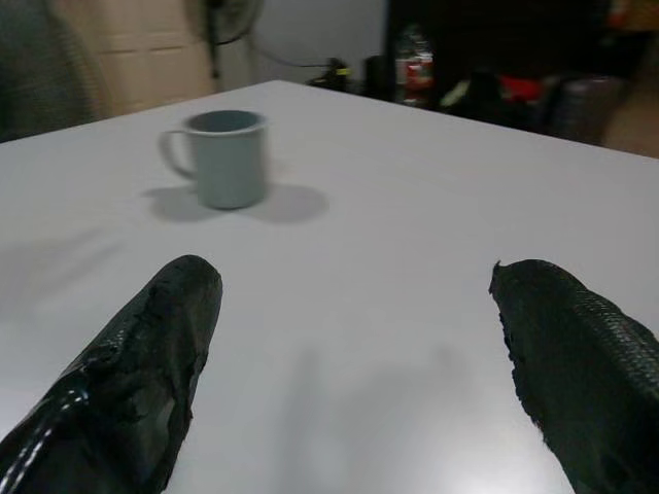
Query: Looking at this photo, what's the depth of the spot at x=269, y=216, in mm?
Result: 397 mm
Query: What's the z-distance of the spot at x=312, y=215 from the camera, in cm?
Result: 39.8 cm
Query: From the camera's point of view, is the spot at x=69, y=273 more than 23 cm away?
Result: yes
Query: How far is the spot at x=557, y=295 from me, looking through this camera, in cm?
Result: 7.6 cm
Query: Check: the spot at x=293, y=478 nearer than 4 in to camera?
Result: no
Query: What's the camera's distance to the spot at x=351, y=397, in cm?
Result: 22.7 cm
